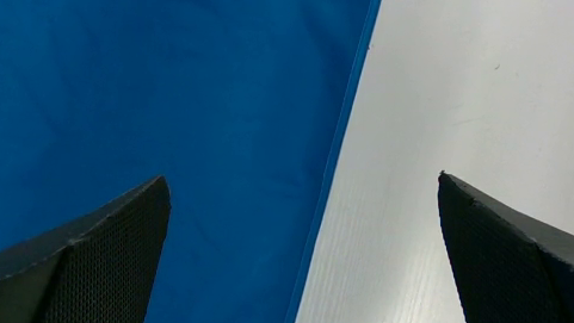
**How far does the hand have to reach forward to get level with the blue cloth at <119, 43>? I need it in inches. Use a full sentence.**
The gripper's remaining advance to be level with the blue cloth at <119, 43> is 9.5 in.

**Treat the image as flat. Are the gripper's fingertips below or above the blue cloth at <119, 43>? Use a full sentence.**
In the image, the gripper's fingertips are below the blue cloth at <119, 43>.

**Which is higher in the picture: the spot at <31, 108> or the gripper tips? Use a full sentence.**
In the picture, the spot at <31, 108> appears higher than the gripper tips.

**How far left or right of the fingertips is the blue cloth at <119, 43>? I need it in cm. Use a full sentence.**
The TCP must translate sideways to align with the blue cloth at <119, 43>, by 16.6 cm left.

